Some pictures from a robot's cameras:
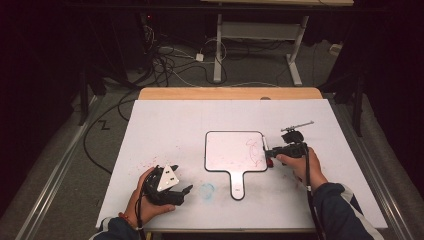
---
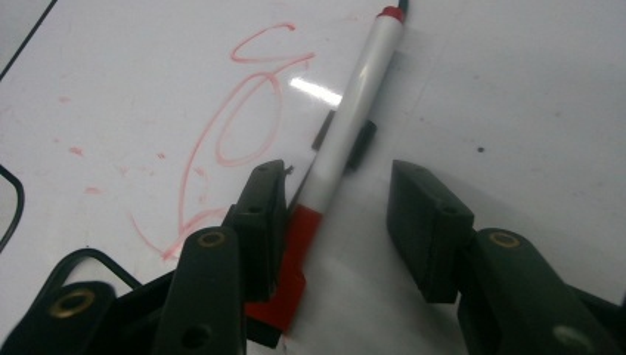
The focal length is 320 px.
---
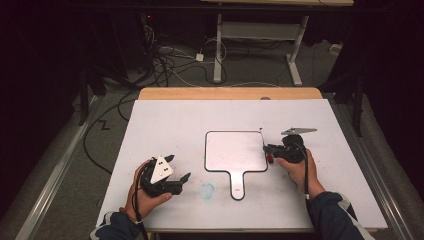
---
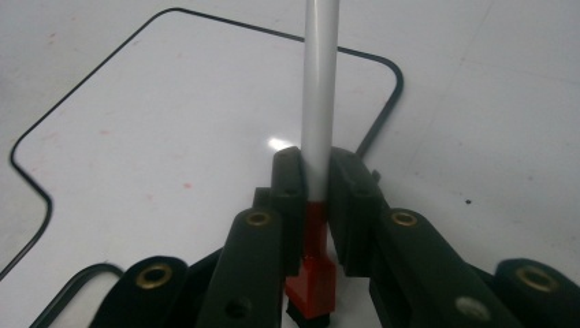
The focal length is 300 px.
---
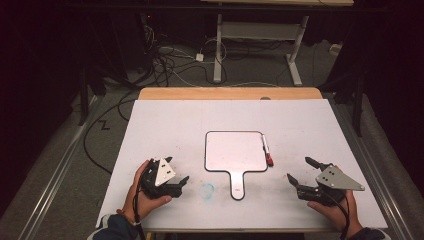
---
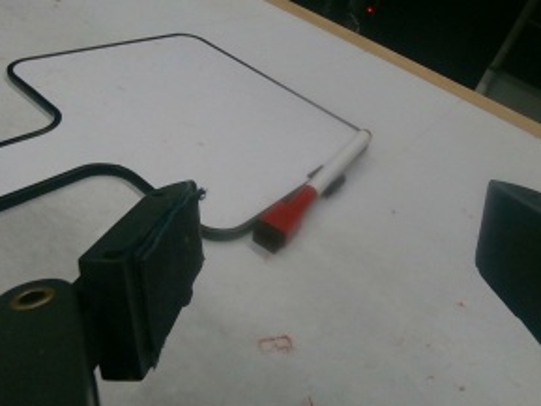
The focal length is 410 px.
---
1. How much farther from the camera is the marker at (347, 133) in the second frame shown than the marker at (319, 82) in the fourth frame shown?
2.6 centimeters
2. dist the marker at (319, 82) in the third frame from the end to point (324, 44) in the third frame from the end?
approximately 1.1 centimeters
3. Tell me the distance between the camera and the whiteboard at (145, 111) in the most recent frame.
approximately 26.8 centimeters
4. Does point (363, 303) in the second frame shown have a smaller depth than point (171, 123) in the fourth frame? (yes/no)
yes
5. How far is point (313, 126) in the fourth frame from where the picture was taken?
approximately 9.0 centimeters
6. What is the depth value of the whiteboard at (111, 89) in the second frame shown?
approximately 15.9 centimeters
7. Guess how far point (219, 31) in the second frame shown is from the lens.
approximately 14.9 centimeters
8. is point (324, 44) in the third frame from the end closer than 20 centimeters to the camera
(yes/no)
yes
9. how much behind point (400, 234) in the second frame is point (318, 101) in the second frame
approximately 3.8 centimeters
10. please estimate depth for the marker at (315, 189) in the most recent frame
approximately 23.3 centimeters
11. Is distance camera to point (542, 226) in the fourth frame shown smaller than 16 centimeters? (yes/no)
yes
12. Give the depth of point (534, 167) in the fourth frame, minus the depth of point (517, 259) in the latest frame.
3.7 centimeters
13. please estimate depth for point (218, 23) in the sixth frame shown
approximately 41.7 centimeters
